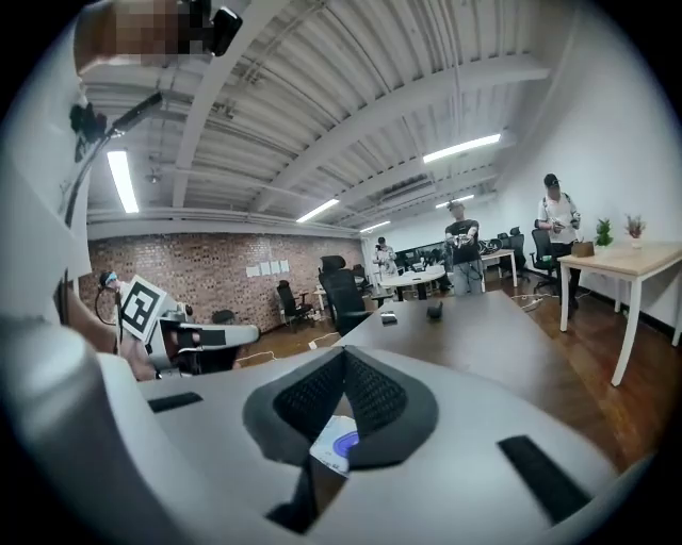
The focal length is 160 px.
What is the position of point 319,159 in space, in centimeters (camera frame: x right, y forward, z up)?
(-31.8, 203.2, 157.6)

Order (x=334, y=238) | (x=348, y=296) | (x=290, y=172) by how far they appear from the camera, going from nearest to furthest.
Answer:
(x=348, y=296)
(x=290, y=172)
(x=334, y=238)

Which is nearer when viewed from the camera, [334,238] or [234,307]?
[234,307]

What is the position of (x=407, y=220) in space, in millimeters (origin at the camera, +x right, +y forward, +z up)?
(2248, 5127, 1643)

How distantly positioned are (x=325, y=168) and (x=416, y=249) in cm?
390.6

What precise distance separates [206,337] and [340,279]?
1.521 meters

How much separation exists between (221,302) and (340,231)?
414.1 centimetres

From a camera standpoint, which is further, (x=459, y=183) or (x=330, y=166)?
(x=459, y=183)

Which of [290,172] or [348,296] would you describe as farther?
[290,172]

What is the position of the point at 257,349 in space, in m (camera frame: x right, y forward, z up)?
(-1.559, 2.612, -1.499)

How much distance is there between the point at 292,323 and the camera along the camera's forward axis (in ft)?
12.757

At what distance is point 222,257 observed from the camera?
2.968m

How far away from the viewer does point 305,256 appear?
483.7 centimetres

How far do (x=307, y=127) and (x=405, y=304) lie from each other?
2425 millimetres

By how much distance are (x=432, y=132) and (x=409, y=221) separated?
327.3 cm

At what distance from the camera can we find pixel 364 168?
118.37 inches

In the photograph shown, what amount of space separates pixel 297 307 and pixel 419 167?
4.008 metres

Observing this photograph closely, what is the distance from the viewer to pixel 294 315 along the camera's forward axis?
137.04 inches

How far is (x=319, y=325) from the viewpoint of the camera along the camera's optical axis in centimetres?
348.1

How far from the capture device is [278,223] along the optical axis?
408.1 centimetres

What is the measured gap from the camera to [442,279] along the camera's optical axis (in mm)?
3544

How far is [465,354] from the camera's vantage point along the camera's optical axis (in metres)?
0.391

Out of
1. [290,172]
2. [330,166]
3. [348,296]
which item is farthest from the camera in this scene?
[330,166]
